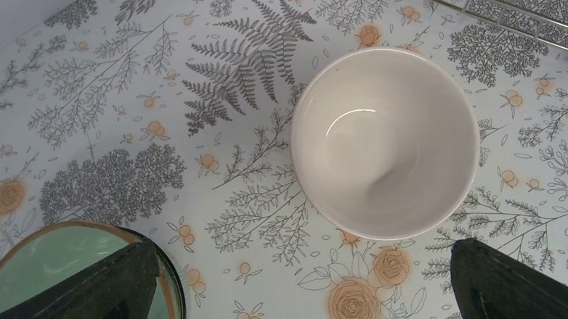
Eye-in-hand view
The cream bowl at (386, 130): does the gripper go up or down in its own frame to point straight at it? down
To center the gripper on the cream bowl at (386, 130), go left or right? right
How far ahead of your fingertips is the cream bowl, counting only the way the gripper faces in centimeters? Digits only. 15.0
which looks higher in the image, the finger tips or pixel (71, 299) the finger tips
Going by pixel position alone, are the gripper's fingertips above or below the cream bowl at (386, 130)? below
